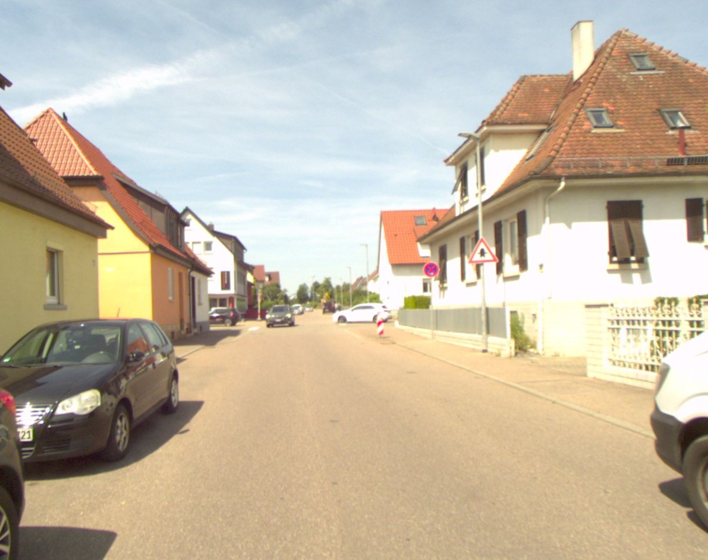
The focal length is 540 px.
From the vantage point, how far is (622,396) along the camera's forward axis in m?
9.37

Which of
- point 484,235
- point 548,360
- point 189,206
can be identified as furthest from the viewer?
point 189,206

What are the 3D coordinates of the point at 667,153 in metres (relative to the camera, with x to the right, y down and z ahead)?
(8.27, -3.34, 15.93)

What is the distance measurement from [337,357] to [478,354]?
4.08 meters

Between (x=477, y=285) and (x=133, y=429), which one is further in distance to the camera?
(x=477, y=285)

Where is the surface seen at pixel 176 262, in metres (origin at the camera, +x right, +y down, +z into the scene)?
(-7.86, -0.76, 22.87)

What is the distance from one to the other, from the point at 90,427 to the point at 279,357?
11973 millimetres

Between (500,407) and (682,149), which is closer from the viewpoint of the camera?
(500,407)

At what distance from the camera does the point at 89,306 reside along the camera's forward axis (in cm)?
1324

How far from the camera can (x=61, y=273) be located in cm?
1169

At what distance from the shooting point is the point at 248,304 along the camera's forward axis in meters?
67.5

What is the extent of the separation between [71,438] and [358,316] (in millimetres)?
35985

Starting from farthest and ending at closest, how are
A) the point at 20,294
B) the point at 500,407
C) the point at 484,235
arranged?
the point at 484,235
the point at 20,294
the point at 500,407

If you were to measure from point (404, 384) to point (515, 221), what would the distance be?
8.21 meters

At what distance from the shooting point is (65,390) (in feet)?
16.6

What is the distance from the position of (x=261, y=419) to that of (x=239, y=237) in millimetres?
52814

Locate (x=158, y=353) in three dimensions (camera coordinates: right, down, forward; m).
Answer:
(-2.83, 1.05, 7.41)

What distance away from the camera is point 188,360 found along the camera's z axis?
55.2 ft

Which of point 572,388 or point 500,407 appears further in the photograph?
point 572,388

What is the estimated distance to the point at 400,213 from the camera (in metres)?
50.0

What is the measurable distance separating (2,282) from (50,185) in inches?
186

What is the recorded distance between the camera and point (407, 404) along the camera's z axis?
885 centimetres

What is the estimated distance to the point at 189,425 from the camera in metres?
7.33
